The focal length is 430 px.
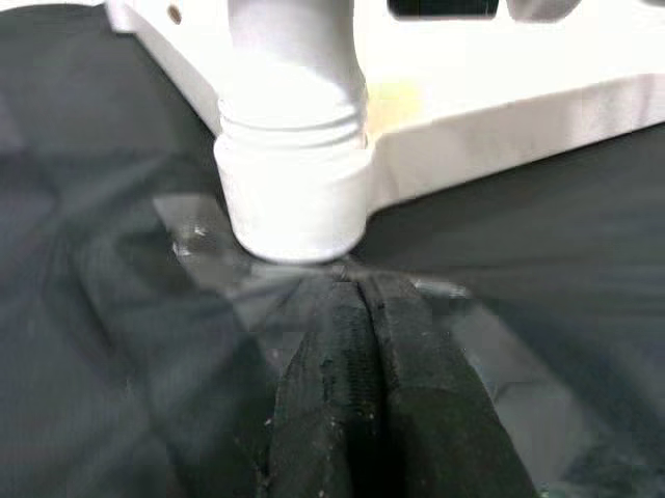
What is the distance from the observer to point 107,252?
0.118 m

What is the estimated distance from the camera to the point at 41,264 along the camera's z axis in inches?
4.61

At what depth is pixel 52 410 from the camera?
0.294 ft

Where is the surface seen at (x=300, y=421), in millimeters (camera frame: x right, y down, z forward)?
(-5, 23, 56)

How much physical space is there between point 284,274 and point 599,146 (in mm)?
158

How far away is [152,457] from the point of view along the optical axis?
0.083m

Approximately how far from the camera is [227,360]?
0.315 feet

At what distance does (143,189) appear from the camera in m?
0.142

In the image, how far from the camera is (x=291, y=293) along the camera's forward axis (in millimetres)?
111

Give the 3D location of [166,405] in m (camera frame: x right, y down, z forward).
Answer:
(-0.037, 0.033, 0.089)

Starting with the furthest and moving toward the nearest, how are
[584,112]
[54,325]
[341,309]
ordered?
[584,112] → [54,325] → [341,309]

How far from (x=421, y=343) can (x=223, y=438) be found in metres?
0.049

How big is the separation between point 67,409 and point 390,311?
0.074 metres

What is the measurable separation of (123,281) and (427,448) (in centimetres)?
9.1

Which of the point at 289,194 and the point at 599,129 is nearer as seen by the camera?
the point at 289,194

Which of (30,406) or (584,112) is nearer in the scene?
(30,406)

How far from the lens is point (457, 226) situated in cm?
14.2

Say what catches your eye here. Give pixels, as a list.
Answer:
- clear plastic wrap (209, 244)
